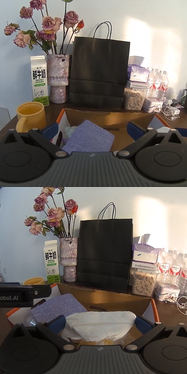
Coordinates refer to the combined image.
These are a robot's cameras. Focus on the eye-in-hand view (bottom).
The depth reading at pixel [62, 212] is 16 in.
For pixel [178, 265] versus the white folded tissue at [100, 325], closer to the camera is the white folded tissue at [100, 325].
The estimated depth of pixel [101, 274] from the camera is 19 in.
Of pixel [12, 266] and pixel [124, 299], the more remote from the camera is pixel [12, 266].
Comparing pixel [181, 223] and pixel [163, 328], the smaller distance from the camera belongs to pixel [163, 328].
